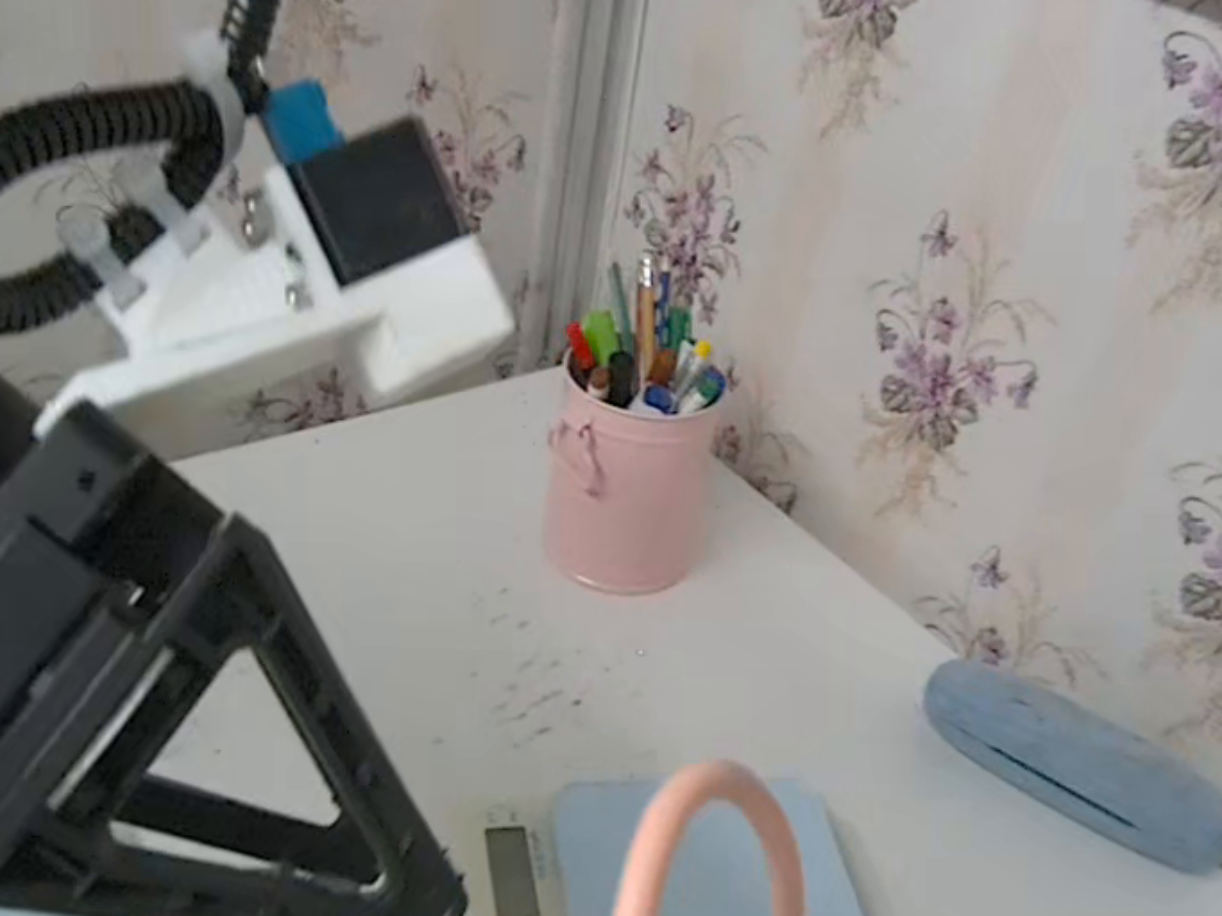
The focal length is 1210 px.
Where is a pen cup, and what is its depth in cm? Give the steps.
Pixel: (625, 455)
Opposite edges: (550, 475), (707, 502)
Size in pixels = √((707 − 550)² + (502 − 475)²) = 159 px
True size ≈ 9.2 cm
Distance = focal length × true size ÷ size in pixels = 1210 × 9.2 ÷ 159 = 70.0 cm
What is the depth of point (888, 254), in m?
0.729
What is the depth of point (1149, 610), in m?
0.646
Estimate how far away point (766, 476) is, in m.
0.844
